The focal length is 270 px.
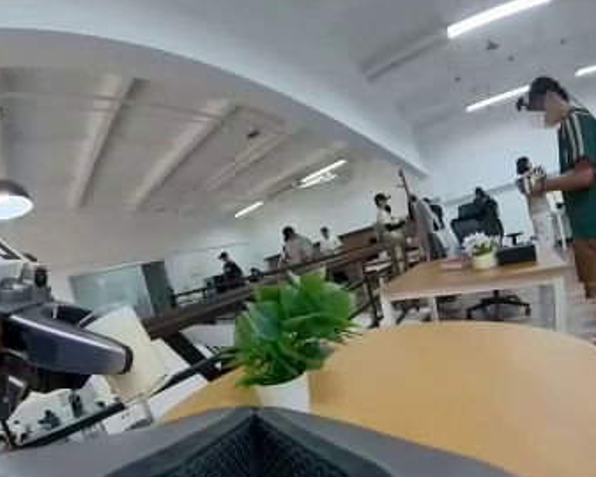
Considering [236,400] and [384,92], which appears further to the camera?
[384,92]

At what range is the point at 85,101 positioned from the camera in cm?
268.5

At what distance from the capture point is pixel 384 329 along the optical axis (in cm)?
86.5

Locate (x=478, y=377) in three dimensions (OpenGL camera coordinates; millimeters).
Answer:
(358, -252, -433)

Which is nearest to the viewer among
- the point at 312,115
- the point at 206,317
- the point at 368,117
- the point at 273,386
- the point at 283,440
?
the point at 283,440

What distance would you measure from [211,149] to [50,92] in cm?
283.5

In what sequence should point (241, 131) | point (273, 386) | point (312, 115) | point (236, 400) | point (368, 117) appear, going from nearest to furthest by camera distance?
point (273, 386)
point (236, 400)
point (312, 115)
point (368, 117)
point (241, 131)

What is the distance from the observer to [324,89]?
2538 millimetres

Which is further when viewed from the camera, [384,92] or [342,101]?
[384,92]

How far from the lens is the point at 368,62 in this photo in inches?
149.81

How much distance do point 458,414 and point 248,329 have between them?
38.5 cm

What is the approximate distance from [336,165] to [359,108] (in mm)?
2741

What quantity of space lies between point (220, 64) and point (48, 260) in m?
5.588

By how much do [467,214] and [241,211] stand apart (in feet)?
15.704

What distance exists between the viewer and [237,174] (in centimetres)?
582.9

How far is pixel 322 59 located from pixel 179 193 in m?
4.499

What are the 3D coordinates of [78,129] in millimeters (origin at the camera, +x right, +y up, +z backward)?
(-3123, 1739, -3114)

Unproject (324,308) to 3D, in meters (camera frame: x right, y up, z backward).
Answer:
(0.047, -0.119, -0.452)

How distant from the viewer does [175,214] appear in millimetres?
6126

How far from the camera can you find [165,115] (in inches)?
142.33

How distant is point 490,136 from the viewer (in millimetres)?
5086

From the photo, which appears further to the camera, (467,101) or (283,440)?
(467,101)

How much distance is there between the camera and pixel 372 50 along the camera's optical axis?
353.5 cm
